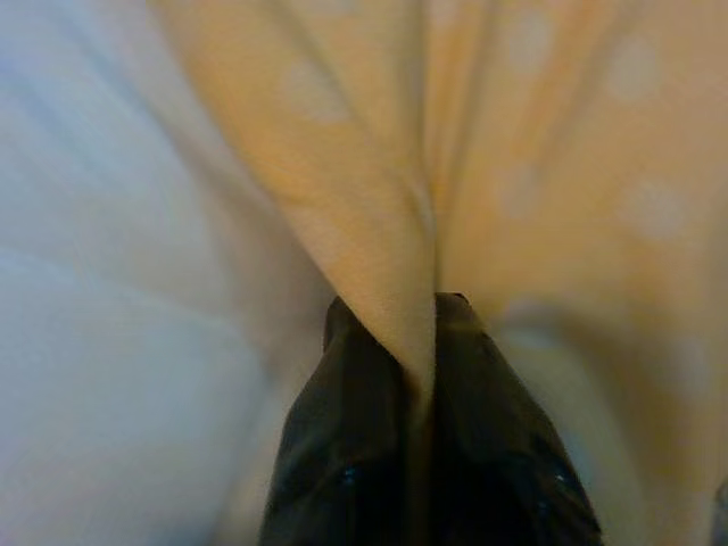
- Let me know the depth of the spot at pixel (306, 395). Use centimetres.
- ~6.1 centimetres
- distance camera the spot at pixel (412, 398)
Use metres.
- ~0.063 metres
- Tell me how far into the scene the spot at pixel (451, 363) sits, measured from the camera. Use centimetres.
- ~6.2 centimetres
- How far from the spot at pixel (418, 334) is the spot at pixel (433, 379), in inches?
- ~0.3 inches
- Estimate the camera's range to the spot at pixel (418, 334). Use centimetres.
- ~6.6 centimetres
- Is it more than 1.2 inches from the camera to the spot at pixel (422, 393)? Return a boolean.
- true
